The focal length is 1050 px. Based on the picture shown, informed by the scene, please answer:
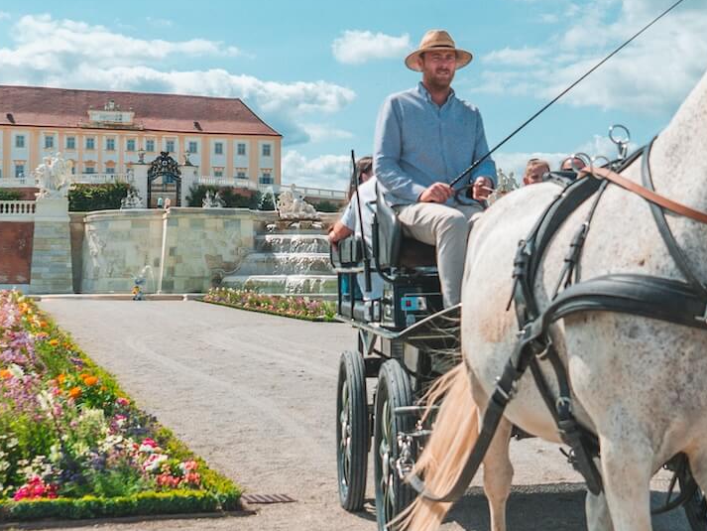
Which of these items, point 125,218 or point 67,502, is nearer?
point 67,502

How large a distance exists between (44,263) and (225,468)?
40500mm

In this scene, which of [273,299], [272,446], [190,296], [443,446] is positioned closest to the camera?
[443,446]

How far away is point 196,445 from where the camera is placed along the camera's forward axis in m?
9.37

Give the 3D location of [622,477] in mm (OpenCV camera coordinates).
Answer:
(791, 623, 2999)

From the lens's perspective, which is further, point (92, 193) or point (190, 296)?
point (92, 193)

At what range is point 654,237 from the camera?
304cm

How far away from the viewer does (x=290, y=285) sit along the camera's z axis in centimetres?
3652

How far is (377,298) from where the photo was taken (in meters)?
6.19

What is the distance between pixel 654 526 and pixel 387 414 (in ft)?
6.66

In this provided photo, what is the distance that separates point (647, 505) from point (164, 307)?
31796 millimetres

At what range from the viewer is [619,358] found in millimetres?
2996

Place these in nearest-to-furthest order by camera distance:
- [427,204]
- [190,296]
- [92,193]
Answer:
[427,204] < [190,296] < [92,193]

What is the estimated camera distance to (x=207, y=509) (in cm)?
683

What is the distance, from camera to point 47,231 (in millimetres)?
47312

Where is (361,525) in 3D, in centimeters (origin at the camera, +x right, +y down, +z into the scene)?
(6, 160, 643)

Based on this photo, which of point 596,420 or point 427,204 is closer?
point 596,420

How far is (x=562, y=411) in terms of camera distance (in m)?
3.32

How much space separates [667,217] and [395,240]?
2615 mm

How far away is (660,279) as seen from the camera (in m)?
2.89

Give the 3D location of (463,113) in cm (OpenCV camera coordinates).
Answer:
(64, -87, 610)

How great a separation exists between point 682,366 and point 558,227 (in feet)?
2.61

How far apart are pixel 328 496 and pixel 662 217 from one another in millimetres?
4759
